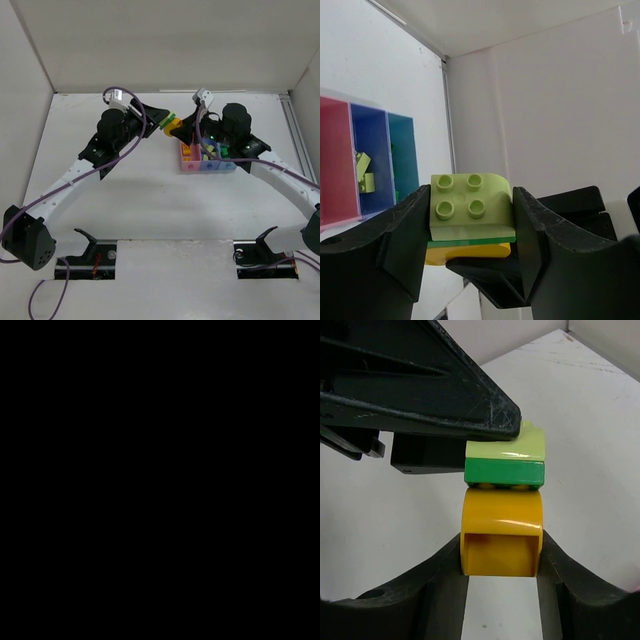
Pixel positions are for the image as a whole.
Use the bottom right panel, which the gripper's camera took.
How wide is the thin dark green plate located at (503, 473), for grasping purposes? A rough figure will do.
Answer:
~1 centimetre
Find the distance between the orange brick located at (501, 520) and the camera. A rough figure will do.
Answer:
~12 centimetres
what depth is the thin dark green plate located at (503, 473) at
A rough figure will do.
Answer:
~12 centimetres
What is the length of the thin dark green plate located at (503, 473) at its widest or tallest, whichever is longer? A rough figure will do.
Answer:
~3 centimetres
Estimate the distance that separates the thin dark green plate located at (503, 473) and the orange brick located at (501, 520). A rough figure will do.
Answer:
~2 centimetres
